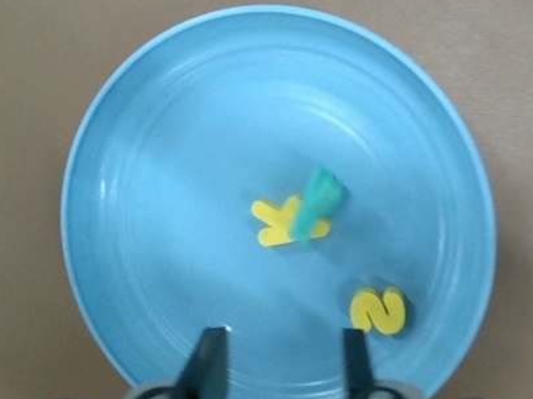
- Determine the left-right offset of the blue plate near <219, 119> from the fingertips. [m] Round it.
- Estimate: 0.03 m to the left.
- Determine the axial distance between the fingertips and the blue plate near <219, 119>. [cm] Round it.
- About 8 cm.
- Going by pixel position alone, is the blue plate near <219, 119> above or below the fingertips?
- The blue plate near <219, 119> appears above the fingertips in the frame.
